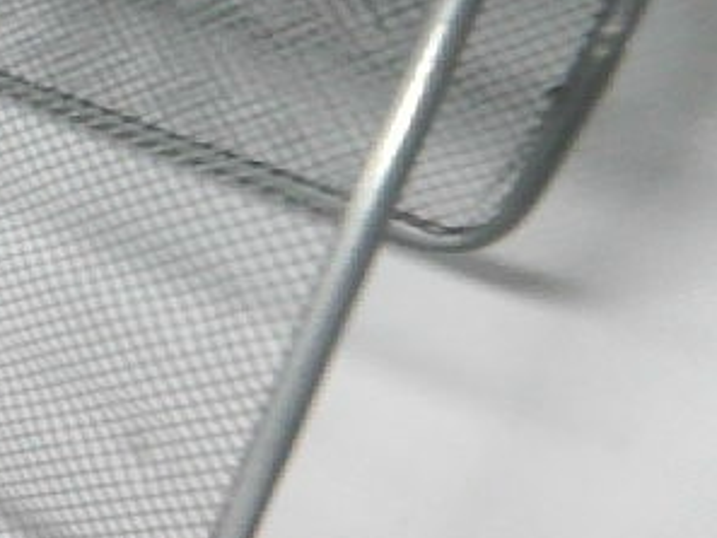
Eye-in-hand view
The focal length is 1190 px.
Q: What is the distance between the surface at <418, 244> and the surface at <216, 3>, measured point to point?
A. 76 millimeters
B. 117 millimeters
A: B.
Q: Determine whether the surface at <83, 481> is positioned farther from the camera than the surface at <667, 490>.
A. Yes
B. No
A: A.
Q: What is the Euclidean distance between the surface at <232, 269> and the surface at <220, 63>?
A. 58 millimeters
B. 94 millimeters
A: A.
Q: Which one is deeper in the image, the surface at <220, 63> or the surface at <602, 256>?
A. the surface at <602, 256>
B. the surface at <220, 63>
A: B.
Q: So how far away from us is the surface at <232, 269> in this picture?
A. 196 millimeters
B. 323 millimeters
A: B.
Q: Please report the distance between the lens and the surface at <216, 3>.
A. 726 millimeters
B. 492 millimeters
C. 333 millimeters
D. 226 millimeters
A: C.
